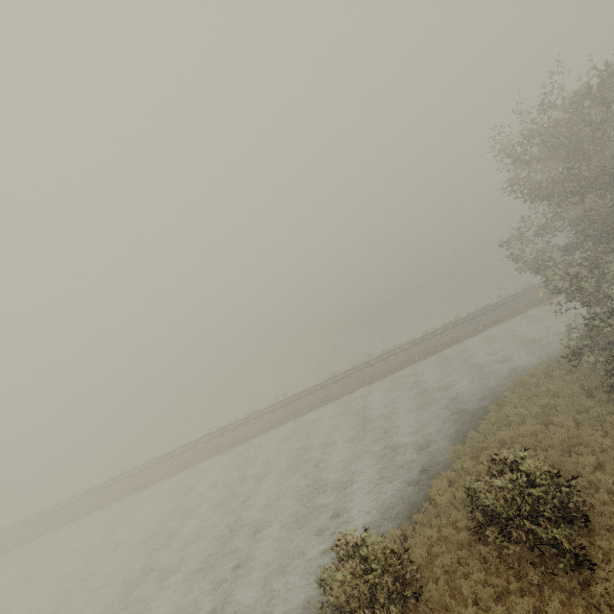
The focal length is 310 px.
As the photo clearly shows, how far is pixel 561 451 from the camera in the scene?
511 inches

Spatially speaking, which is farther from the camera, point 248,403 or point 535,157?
point 248,403

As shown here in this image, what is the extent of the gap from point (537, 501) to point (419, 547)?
447 cm

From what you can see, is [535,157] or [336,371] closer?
[535,157]

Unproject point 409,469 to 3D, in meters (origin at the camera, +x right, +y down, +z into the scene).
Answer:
(5.39, 8.57, 16.19)

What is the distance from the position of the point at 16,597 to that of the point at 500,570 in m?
29.3

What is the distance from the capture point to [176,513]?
21.8 m

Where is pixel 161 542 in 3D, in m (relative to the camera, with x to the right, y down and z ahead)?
(-9.05, 14.67, 19.12)

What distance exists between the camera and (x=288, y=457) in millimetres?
23062

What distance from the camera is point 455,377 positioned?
79.9 ft

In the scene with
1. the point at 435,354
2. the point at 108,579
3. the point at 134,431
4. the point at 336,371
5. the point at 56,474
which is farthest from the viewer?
the point at 134,431

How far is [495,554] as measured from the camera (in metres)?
9.79

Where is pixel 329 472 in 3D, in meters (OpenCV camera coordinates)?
(1.40, 10.24, 19.00)

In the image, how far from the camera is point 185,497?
77.3 feet

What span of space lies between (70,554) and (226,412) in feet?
69.5

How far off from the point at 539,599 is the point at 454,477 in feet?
17.7

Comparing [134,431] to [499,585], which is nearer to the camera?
[499,585]

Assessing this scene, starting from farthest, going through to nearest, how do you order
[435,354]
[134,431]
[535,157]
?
[134,431]
[435,354]
[535,157]

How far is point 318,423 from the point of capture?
26.5 metres
